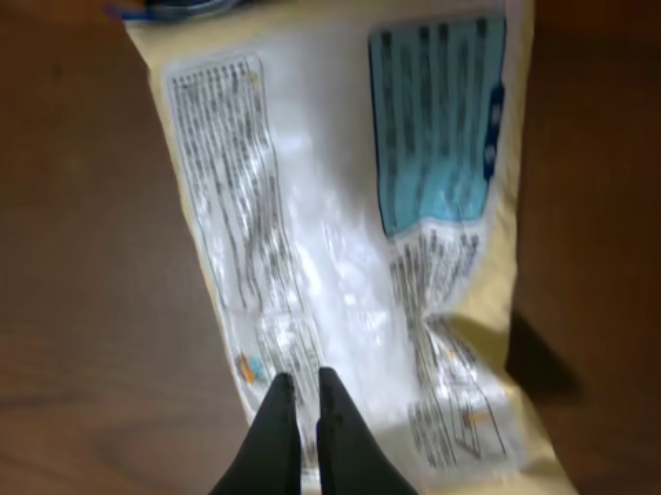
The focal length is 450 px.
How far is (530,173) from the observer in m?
0.171

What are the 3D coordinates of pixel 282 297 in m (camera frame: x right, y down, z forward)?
(-0.019, 0.020, 0.180)

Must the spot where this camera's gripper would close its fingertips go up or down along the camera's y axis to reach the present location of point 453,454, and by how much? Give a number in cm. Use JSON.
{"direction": "down", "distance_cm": 5.2}

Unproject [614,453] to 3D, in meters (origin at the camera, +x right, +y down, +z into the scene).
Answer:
(0.132, 0.096, 0.219)

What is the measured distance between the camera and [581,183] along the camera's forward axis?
17.2 cm

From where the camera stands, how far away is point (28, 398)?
231 mm

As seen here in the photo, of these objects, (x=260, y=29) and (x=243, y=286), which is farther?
(x=243, y=286)

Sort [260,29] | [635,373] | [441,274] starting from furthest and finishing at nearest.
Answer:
[635,373]
[441,274]
[260,29]

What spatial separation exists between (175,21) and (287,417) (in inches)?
5.61

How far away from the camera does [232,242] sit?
0.175m

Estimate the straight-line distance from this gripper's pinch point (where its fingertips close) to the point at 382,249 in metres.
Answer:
0.089

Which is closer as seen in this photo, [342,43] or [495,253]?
[342,43]

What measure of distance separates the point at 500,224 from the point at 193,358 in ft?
0.493

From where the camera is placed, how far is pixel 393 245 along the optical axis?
0.172 meters

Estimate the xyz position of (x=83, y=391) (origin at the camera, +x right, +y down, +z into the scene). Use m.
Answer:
(-0.131, 0.077, 0.227)

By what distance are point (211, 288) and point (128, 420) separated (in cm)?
10.6

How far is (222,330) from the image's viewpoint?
19.9cm

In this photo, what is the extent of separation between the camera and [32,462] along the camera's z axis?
0.823 ft

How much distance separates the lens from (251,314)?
0.608 feet

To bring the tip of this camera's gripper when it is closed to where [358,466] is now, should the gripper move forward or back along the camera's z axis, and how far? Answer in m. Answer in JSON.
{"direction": "back", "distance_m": 0.035}

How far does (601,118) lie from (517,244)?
0.171ft

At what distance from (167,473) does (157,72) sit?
214mm

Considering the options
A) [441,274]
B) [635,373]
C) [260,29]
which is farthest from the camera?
[635,373]

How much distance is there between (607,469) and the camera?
223mm

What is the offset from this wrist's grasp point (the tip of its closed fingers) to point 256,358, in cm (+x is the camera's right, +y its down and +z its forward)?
(-2.4, 1.4, 9.9)

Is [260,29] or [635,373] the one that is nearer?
[260,29]

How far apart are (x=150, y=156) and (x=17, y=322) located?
0.119m
